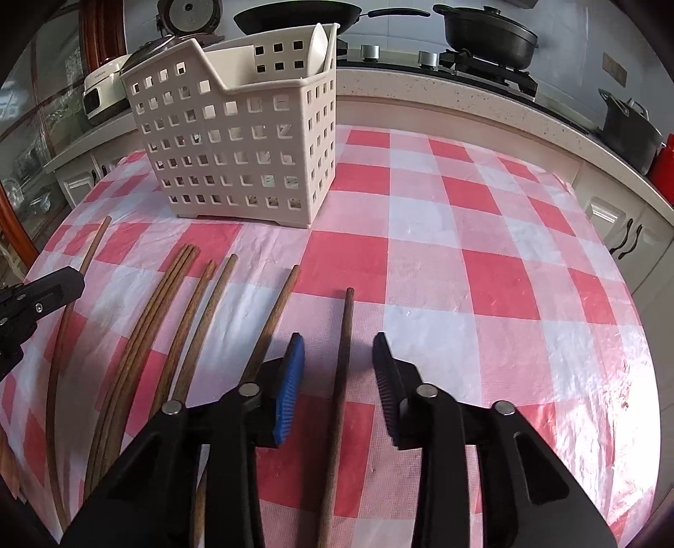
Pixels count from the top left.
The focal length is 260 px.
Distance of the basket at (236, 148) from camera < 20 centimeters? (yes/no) Yes.
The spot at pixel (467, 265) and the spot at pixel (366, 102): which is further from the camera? The spot at pixel (366, 102).
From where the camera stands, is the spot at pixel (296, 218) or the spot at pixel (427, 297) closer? The spot at pixel (427, 297).
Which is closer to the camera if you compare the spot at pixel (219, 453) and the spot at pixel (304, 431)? The spot at pixel (219, 453).
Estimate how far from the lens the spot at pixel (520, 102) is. 28.2 centimeters.
